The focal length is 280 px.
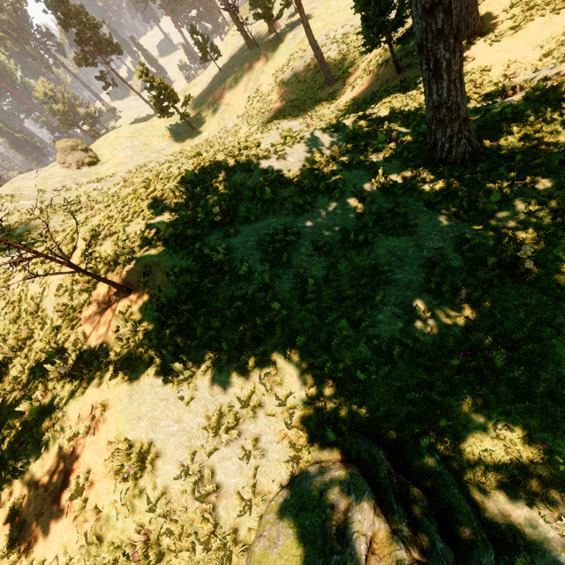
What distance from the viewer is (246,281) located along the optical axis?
7.17 m

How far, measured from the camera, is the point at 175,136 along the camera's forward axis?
38.8m

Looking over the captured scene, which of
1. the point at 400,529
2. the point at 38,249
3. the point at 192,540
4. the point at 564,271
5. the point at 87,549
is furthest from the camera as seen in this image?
the point at 38,249

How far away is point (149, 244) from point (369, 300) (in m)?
7.26

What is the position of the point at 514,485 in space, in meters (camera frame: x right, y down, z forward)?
(3.53, 3.10, 4.31)

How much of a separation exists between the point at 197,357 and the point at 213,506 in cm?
289

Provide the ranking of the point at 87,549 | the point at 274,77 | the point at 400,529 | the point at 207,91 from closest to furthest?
the point at 400,529 < the point at 87,549 < the point at 274,77 < the point at 207,91

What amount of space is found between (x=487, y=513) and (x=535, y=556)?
0.58m

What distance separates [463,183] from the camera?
7.93 metres

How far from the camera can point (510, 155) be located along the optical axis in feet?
25.7

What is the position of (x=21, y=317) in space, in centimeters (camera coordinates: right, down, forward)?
(-960, 128, 1039)

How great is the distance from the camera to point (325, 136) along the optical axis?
1173cm

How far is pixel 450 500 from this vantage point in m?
4.12

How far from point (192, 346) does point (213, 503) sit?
3.14 meters

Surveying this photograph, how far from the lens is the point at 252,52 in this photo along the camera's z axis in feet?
121

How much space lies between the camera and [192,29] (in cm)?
3844

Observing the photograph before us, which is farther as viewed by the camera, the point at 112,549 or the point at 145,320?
the point at 145,320

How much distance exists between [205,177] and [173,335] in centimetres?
657

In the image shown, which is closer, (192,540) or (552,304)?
(192,540)

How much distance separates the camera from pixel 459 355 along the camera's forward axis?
206 inches

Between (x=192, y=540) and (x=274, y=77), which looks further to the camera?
(x=274, y=77)

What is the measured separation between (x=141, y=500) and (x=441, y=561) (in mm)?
4960

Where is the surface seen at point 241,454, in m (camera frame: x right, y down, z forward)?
(-0.79, 3.32, 5.47)
